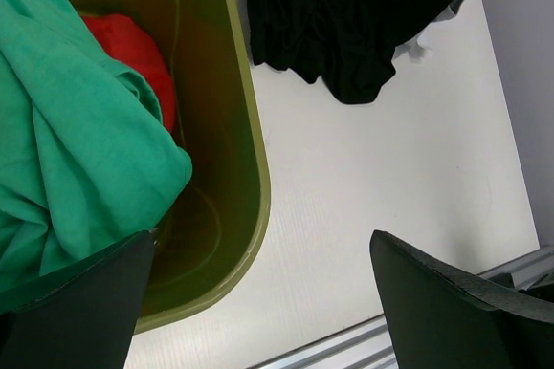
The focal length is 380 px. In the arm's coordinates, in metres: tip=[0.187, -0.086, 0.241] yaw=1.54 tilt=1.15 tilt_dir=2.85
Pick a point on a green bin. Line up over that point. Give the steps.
Green bin: pixel (210, 236)
Going straight down, the gripper lands at: (138, 254)
Error right in the image: about 0.027 m
Error up in the image: about 0.010 m
Image right, in the arm's axes = (cos(yaw), sin(yaw)) = (cos(1.54), sin(1.54)) = (0.031, 1.000)
Image up, in the arm's axes = (-sin(yaw), cos(yaw)) = (-1.000, 0.031)
Move = error right * image right + error up * image up = 0.027 * (0.031, 1.000) + 0.010 * (-1.000, 0.031) = (-0.009, 0.027) m
Target = tip + move = (0.187, -0.086) + (-0.009, 0.027) = (0.178, -0.059) m
Length of the move = sqrt((-0.009)^2 + 0.027^2) = 0.028 m
Already lined up (within 0.02 m)? 0.028 >= 0.02, so no
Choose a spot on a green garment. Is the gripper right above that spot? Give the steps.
Green garment: pixel (72, 166)
Going straight down, the gripper lands at: (138, 254)
Error right in the image: about -0.067 m
Error up in the image: about 0.039 m
Image right, in the arm's axes = (cos(yaw), sin(yaw)) = (cos(1.54), sin(1.54)) = (0.031, 1.000)
Image up, in the arm's axes = (-sin(yaw), cos(yaw)) = (-1.000, 0.031)
Move = error right * image right + error up * image up = -0.067 * (0.031, 1.000) + 0.039 * (-1.000, 0.031) = (-0.041, -0.066) m
Target = tip + move = (0.187, -0.086) + (-0.041, -0.066) = (0.146, -0.152) m
Length of the move = sqrt((-0.041)^2 + (-0.066)^2) = 0.078 m
Lined up (within 0.02 m)? 0.078 >= 0.02, so no
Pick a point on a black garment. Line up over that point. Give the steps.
Black garment: pixel (331, 18)
Going straight down, the gripper lands at: (138, 254)
Error right in the image: about 0.205 m
Error up in the image: about 0.290 m
Image right, in the arm's axes = (cos(yaw), sin(yaw)) = (cos(1.54), sin(1.54)) = (0.031, 1.000)
Image up, in the arm's axes = (-sin(yaw), cos(yaw)) = (-1.000, 0.031)
Move = error right * image right + error up * image up = 0.205 * (0.031, 1.000) + 0.290 * (-1.000, 0.031) = (-0.284, 0.214) m
Target = tip + move = (0.187, -0.086) + (-0.284, 0.214) = (-0.097, 0.128) m
Length of the move = sqrt((-0.284)^2 + 0.214^2) = 0.356 m
Already lined up (within 0.02 m)? 0.356 >= 0.02, so no
